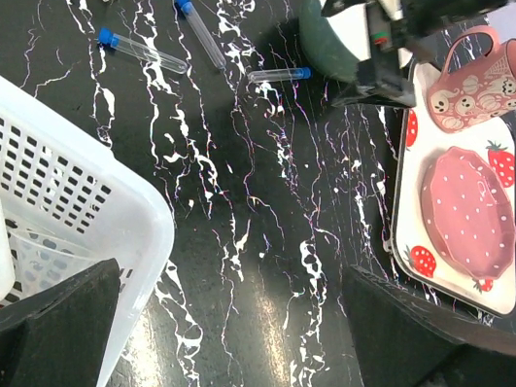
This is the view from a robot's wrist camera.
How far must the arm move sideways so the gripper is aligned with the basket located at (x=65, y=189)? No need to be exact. 12 cm left
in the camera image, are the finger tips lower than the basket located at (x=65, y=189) Yes
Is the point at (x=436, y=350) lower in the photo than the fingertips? Yes
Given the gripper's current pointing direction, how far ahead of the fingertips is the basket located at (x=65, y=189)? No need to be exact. Approx. 10 cm
